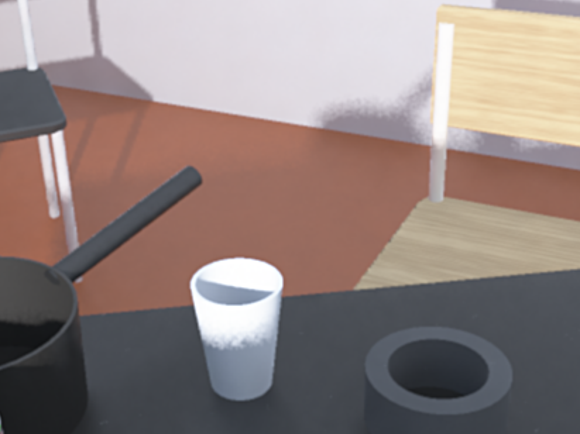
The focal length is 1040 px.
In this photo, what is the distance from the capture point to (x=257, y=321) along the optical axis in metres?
0.805

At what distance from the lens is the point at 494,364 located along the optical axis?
2.655ft

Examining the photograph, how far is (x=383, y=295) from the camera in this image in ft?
3.220

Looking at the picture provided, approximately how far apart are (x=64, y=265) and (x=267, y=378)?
192 mm

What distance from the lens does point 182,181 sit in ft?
3.053

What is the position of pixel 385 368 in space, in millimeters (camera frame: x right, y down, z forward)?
(73, 116, 805)

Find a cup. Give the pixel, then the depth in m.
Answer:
(239, 329), 0.803 m

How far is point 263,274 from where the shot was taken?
848mm

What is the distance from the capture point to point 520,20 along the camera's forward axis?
1.874 meters

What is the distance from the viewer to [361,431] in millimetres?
813

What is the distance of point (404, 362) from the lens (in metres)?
0.842

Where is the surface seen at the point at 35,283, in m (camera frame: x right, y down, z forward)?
(-0.215, 0.057, 0.870)
